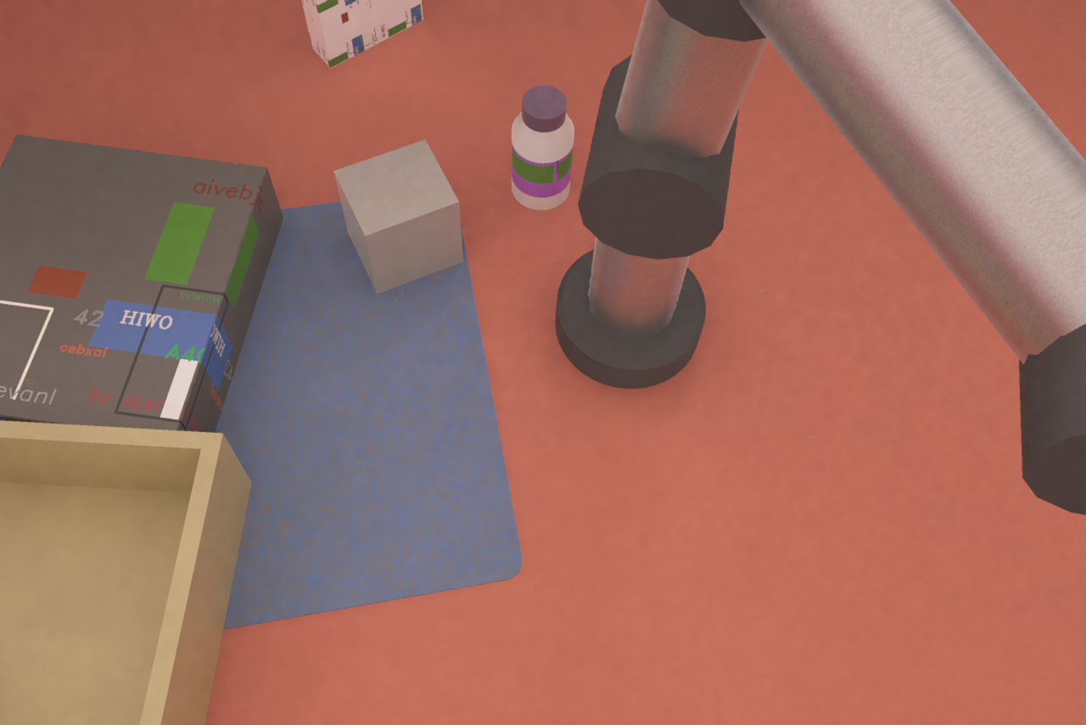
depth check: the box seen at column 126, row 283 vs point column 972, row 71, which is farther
box seen at column 126, row 283
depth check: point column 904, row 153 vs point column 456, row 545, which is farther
point column 456, row 545
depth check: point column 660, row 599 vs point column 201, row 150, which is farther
point column 201, row 150
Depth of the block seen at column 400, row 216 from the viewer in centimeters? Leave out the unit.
67.0
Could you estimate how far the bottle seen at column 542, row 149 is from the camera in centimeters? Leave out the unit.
70.6
